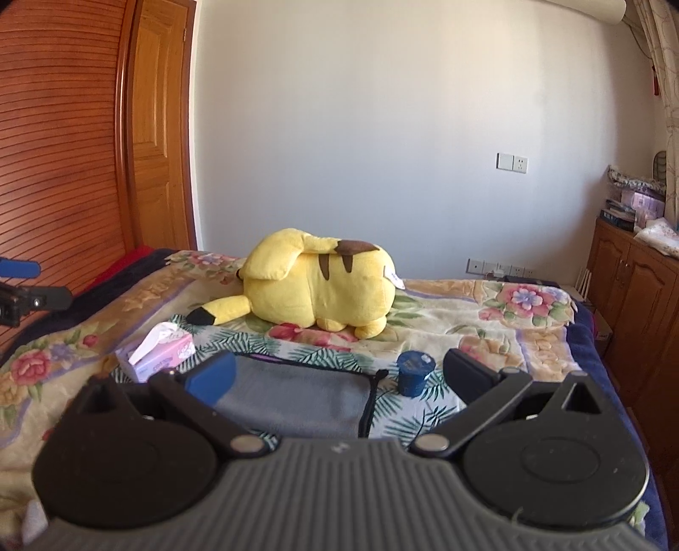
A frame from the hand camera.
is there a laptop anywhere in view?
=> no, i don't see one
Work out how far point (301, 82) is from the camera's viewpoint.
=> Approximately 1.435 m
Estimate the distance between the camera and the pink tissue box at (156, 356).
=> Approximately 0.500 m
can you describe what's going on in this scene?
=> a black gripper is reaching over a bed with a floral blanket, where a big yellow plush toy lies near a pink tissue box, a grey cloth and a dark blue cup. behind it is a plain pale wall with some outlets and switches. there's a wooden door on the left and a wooden cabinet with stuff piled on it on the right.
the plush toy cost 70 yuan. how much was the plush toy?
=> 70 yuan
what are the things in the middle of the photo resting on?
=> they're on a bed covered with a floral blanket, in what looks like a bedroom.
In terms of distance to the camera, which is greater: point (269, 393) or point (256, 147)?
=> Point (256, 147)
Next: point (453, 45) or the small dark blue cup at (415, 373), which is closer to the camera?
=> The small dark blue cup at (415, 373)
